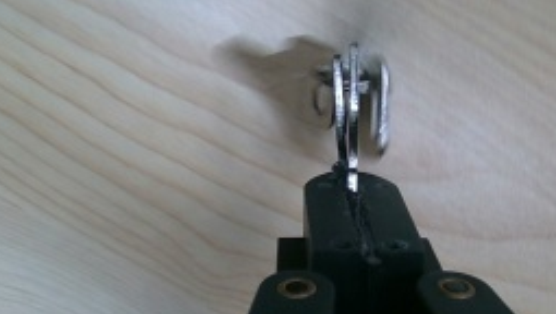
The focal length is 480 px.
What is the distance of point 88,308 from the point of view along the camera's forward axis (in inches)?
6.06

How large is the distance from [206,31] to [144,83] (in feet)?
0.085

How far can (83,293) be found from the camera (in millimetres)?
154

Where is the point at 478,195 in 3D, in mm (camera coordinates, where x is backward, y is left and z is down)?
(-156, -68, 13)

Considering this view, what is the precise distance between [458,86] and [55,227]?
0.458ft

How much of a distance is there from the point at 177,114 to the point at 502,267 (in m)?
0.121

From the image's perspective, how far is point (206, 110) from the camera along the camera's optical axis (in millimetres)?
156

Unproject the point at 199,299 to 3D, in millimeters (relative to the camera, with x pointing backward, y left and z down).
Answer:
(-154, 25, 47)

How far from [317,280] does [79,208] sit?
10.6 centimetres

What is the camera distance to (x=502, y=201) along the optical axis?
0.513 feet

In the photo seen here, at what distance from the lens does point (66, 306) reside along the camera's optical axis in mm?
154

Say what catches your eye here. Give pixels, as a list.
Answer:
- keys [352,105]

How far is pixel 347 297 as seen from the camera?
8.2 cm

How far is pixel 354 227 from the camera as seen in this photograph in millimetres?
90

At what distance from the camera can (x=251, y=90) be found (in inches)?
6.16
